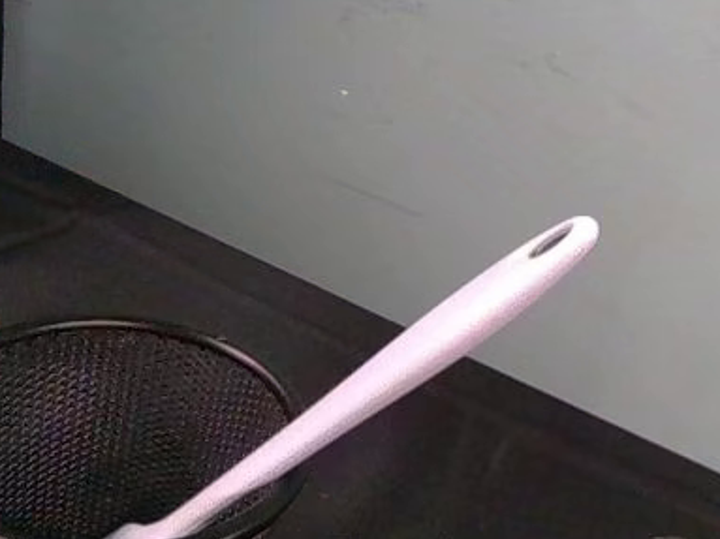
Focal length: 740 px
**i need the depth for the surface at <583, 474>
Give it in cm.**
Approx. 36.2cm

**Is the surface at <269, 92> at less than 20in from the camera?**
No

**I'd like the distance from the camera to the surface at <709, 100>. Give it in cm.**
Approx. 59.9cm

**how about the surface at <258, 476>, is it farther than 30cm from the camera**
No

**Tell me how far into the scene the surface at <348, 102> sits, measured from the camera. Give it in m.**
Approx. 0.742m

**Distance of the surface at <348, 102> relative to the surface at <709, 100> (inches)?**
Approx. 13.3in

